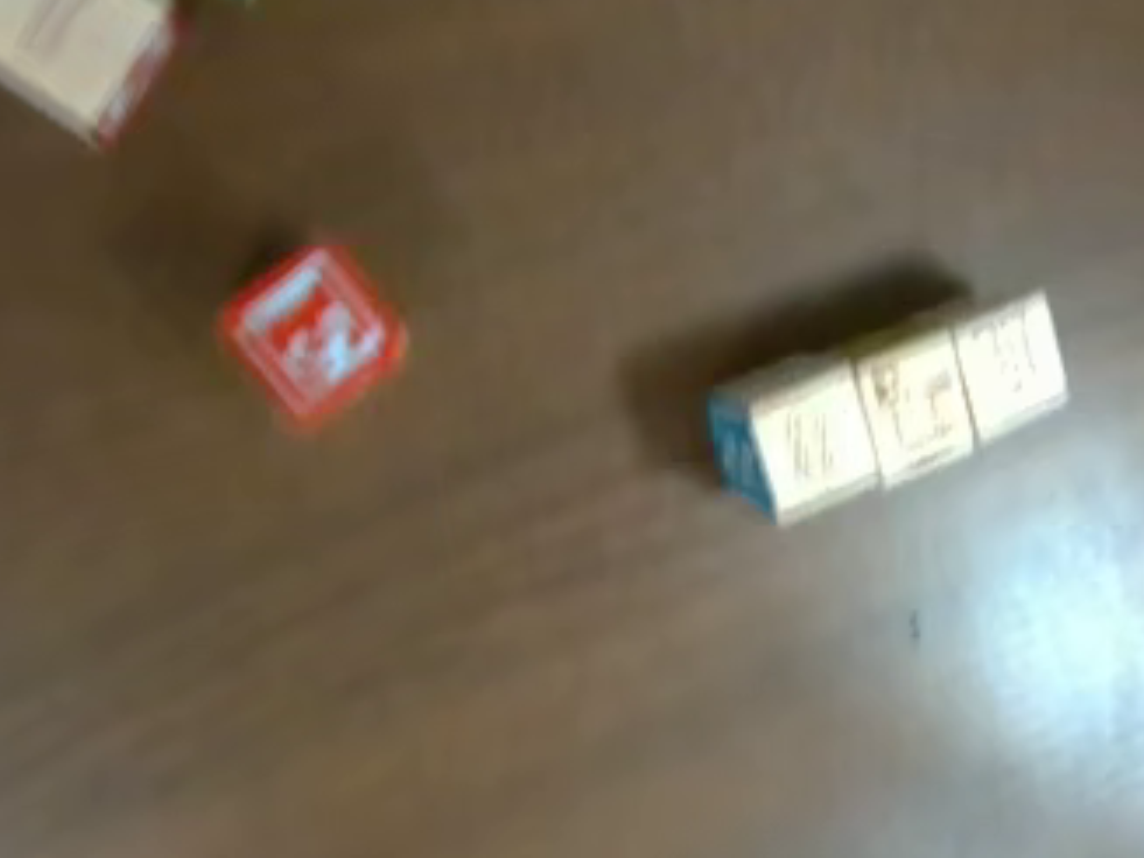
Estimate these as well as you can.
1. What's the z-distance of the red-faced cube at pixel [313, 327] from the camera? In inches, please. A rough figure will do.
10 in
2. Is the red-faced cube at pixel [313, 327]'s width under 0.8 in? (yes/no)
no
